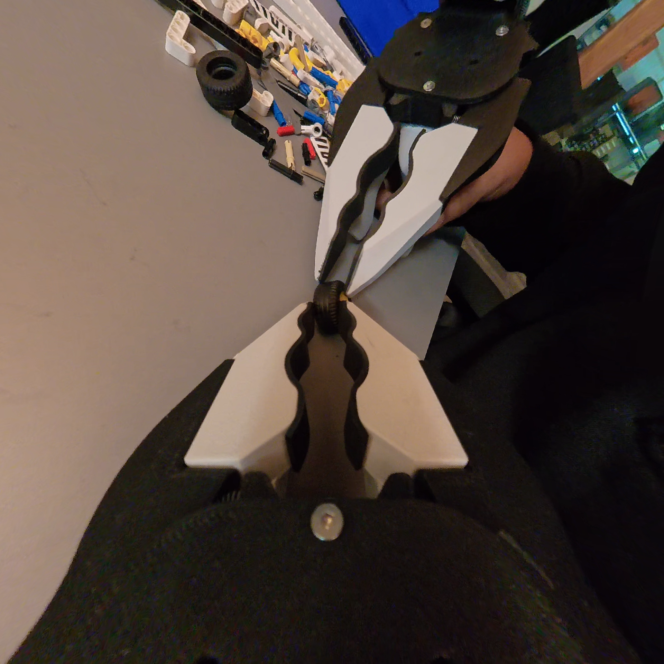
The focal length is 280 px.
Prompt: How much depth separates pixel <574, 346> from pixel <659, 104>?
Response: 3.461 metres behind.

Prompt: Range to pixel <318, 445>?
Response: 0.146 metres or so.

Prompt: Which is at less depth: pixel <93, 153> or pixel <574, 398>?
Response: Pixel <93, 153> is the nearer one.

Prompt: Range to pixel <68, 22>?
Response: Looks like 0.138 metres.

